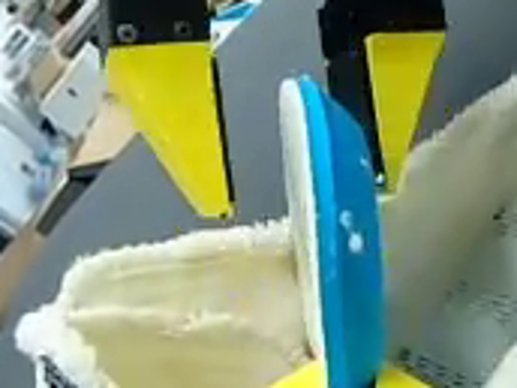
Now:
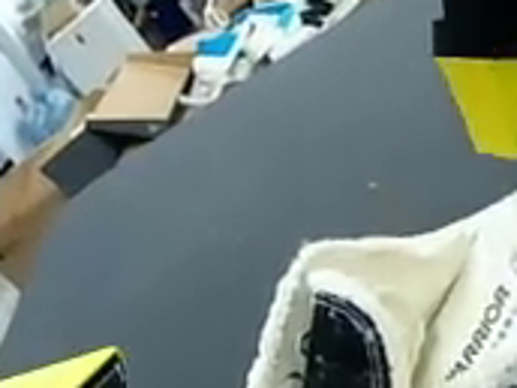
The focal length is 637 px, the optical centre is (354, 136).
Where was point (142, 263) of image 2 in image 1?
hidden
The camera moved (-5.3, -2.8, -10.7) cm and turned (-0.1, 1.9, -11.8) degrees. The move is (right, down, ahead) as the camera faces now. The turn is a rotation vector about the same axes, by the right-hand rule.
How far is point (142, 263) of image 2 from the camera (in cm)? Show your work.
Same point in image 1: hidden, so can't triangulate
Depth: about 52.7 cm
